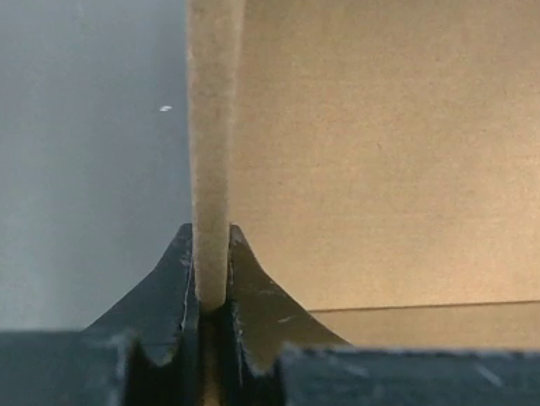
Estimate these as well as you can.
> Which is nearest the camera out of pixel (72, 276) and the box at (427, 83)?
the box at (427, 83)
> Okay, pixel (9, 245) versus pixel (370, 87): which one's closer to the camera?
pixel (370, 87)
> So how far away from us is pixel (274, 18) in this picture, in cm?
approximately 12.4 cm
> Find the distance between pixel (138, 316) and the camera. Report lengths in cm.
approximately 8.5 cm
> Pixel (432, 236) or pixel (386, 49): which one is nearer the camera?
pixel (386, 49)
